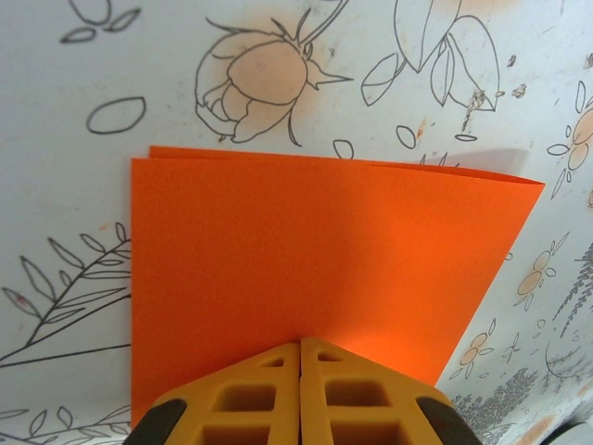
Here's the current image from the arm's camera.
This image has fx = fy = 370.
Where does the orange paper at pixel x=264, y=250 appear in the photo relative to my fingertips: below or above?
above

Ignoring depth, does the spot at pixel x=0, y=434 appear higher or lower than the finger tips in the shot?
lower

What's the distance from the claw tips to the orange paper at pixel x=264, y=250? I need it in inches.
1.5

